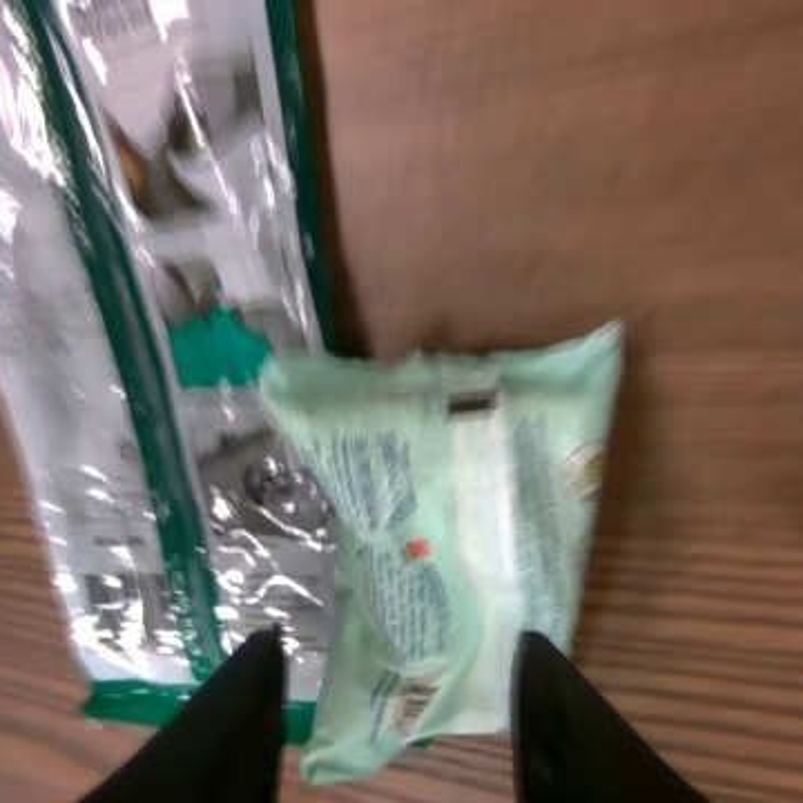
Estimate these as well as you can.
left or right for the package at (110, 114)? Left.
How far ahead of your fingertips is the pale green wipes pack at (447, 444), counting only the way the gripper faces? About 65 mm.
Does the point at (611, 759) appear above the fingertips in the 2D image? No.
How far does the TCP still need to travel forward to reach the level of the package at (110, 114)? About 133 mm.
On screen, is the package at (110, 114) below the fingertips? No.
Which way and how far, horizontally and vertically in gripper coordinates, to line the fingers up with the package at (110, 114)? 77 mm to the left, 61 mm up.
